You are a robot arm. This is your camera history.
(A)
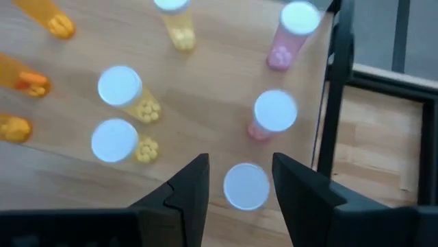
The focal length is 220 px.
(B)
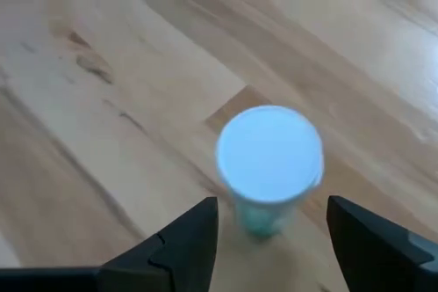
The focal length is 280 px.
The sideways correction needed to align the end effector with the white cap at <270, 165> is 0.006 meters to the left.
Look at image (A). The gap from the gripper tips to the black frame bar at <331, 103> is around 0.099 meters.
